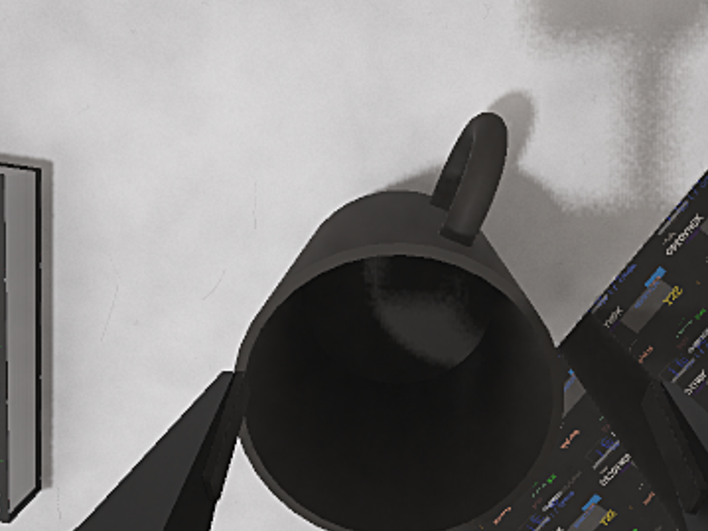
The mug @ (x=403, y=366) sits 253 mm from the camera.
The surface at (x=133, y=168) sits 243 mm from the camera.
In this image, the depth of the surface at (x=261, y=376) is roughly 176 mm.
